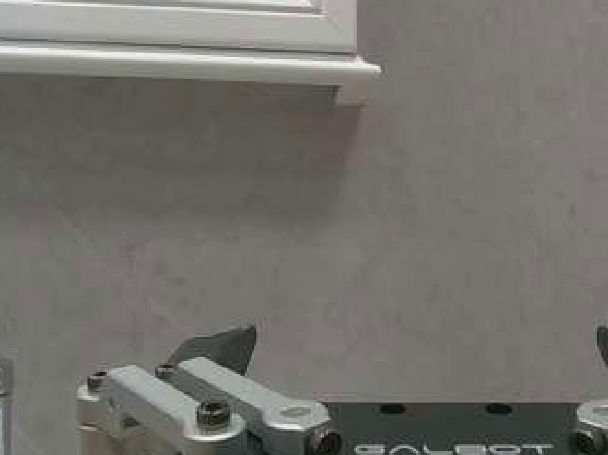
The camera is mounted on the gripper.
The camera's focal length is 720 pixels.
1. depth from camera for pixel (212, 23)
~599 mm
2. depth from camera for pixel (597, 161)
~727 mm
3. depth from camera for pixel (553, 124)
~726 mm
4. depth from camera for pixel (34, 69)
~606 mm
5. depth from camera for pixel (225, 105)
~715 mm
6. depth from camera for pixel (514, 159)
~725 mm
